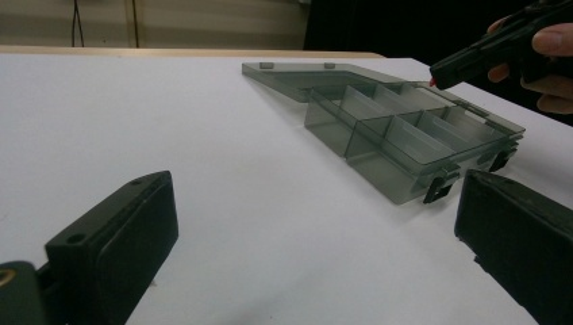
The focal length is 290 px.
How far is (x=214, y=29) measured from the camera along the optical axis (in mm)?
1521

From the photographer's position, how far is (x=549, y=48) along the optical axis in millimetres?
234

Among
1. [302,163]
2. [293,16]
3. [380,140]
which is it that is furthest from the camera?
[293,16]

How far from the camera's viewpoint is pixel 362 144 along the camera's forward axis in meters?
0.240

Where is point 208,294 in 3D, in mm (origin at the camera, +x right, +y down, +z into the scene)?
(-38, 63, 141)

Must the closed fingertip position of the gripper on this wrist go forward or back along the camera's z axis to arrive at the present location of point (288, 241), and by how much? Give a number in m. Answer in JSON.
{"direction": "forward", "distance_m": 0.063}

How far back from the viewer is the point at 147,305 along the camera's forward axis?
13.2 cm

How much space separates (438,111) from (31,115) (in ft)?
1.194

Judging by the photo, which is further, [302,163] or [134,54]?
[134,54]

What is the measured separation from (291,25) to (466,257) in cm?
183.0

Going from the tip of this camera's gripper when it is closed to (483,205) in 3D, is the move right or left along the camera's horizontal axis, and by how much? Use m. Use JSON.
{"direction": "right", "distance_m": 0.044}

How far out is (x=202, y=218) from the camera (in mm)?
177

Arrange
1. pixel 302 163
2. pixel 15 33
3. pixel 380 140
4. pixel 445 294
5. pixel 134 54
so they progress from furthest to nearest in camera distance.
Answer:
pixel 15 33 > pixel 134 54 > pixel 302 163 > pixel 380 140 > pixel 445 294

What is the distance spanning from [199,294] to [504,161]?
0.306 m

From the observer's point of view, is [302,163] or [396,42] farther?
[396,42]

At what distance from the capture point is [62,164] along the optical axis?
0.625 feet

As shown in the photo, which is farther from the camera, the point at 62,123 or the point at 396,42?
the point at 396,42

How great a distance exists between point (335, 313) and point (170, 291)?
8.1 centimetres

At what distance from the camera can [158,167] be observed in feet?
0.677

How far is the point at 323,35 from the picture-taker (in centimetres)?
149.0

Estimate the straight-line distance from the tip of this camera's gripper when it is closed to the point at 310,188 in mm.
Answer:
108

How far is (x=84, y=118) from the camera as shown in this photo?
23.5 cm

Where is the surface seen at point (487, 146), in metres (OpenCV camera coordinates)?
(0.173, -0.014, 0.252)

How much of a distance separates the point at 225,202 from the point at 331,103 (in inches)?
5.11

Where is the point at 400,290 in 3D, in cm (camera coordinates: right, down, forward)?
(6.4, 7.2, 16.5)

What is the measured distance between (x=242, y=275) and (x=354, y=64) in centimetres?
47.5

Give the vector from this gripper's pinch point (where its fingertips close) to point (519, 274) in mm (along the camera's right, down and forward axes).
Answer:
(47, 20, -42)
